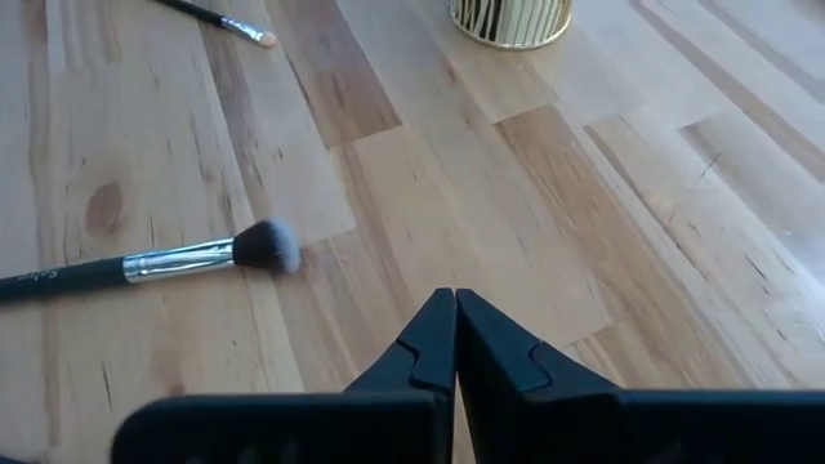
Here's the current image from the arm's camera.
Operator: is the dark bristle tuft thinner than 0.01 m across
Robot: Nope.
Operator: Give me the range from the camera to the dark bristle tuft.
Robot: 0.177 m.
